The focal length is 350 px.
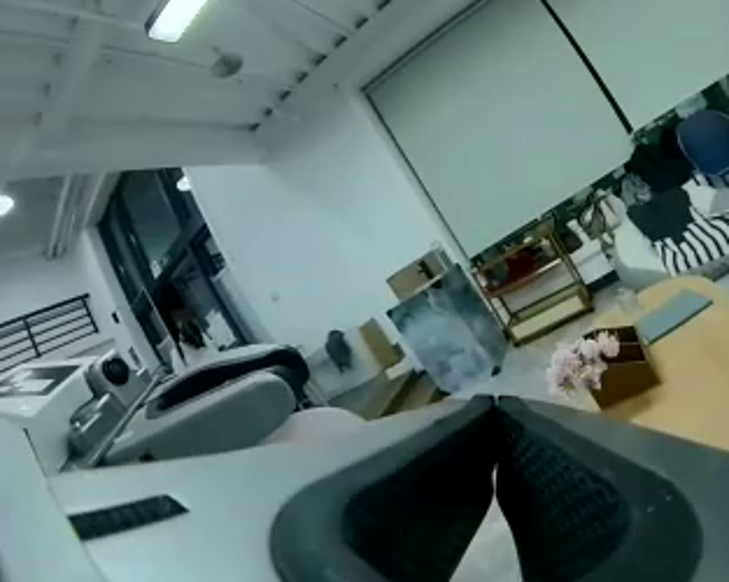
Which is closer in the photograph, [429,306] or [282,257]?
[429,306]

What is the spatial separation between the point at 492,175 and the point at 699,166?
1.65 m

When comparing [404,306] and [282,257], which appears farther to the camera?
[282,257]

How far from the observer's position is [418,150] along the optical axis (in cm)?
290.7

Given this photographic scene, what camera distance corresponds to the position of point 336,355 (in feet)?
11.37

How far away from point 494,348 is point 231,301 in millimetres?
3749

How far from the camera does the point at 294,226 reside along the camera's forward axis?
360.9 cm

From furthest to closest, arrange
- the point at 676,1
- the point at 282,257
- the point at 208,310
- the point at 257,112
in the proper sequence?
the point at 208,310 > the point at 282,257 > the point at 257,112 > the point at 676,1

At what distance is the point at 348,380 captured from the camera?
3.67 metres

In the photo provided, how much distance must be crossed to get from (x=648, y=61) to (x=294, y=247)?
3.65m

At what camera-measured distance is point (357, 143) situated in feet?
9.78

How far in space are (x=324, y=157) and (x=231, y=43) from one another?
1.27m

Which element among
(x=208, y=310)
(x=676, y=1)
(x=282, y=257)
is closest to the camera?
(x=676, y=1)

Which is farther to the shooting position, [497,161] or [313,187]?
[313,187]

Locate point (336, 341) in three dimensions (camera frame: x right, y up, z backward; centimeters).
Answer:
(-26.3, -46.3, -344.8)

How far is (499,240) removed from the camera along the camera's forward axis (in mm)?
2805

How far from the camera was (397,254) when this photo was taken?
10.292 feet

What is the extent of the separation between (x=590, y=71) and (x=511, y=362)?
2382 millimetres

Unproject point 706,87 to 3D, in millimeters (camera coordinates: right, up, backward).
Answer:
(2508, 1533, -1517)

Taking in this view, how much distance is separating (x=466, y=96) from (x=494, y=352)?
6.874 ft

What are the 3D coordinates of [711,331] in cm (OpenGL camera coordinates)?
(82.1, -14.5, -59.3)

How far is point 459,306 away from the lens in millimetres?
2493

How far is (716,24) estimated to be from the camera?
1.27 metres
